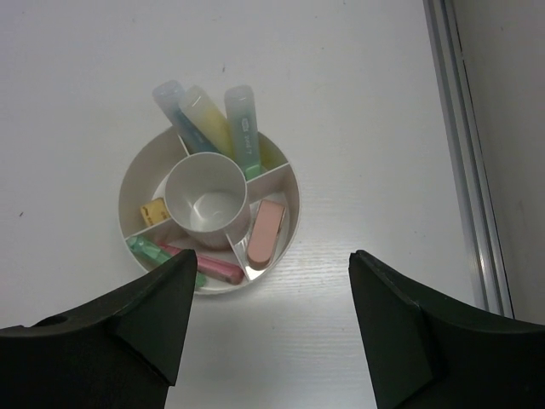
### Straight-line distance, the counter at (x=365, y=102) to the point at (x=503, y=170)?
0.187 m

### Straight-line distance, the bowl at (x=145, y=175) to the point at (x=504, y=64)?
0.430 m

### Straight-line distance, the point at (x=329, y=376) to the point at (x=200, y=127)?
0.263 m

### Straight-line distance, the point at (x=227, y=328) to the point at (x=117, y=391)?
0.269 m

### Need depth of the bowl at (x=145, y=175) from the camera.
0.295 m

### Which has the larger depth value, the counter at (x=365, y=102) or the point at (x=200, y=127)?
The counter at (x=365, y=102)

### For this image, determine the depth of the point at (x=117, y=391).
0.075 m

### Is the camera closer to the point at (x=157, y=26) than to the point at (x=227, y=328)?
No

